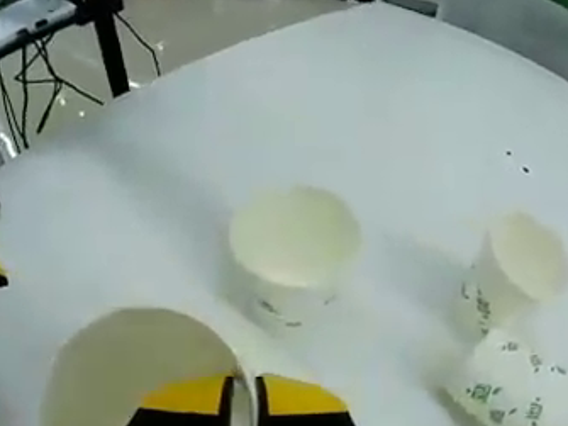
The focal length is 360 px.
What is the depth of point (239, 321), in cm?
24.1
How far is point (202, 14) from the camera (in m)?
3.043
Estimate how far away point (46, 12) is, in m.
0.337
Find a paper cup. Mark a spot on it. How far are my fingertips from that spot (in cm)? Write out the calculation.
Where the fingertips would meet: pixel (270, 343), depth: about 12.8 cm
Paper cup: pixel (294, 240), depth: about 19.4 cm
Ahead = object depth - fingertip depth = 19.4 - 12.8 = 6.6 cm
Right of the fingertips: about 1.8 cm
Down from the fingertips: about -3.2 cm
Distance = sqrt(ahead^2 + right^2 + down^2) = sqrt(6.6^2 + 1.8^2 + (-3.2)^2) = 7.6 cm
